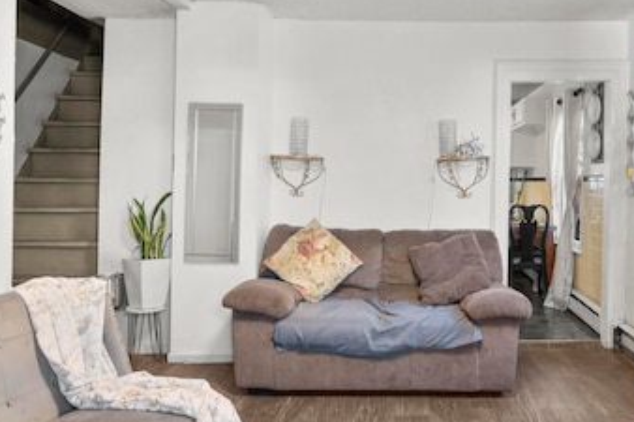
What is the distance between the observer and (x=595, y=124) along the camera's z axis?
4.02m

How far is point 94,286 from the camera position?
2.36 meters

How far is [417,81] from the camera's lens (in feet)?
12.8

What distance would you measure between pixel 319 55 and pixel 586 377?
304 centimetres

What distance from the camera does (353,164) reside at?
4.03 meters

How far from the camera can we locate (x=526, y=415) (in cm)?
275

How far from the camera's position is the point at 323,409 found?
3.02 metres

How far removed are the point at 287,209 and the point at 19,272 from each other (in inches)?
75.6

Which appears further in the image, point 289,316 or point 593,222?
point 593,222

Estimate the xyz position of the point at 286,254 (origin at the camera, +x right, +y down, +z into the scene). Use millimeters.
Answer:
(-180, 291, 3682)

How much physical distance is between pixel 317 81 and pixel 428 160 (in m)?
1.07

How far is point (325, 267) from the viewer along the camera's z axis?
141 inches

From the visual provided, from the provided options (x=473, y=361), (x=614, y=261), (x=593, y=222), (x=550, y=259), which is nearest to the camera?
(x=473, y=361)

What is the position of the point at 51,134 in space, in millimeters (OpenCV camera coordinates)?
(-2005, -620, 4401)

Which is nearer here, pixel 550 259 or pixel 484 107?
pixel 484 107

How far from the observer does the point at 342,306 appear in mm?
3307

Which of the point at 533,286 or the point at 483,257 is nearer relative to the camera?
the point at 483,257

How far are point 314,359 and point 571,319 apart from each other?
2.76 meters

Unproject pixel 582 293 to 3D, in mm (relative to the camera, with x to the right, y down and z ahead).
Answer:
(2632, 821, 4715)

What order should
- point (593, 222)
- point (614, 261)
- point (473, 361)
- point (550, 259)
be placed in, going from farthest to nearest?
point (550, 259), point (593, 222), point (614, 261), point (473, 361)

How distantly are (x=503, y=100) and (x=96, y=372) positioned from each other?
3145mm

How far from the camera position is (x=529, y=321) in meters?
4.49

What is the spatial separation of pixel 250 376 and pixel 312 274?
735 millimetres
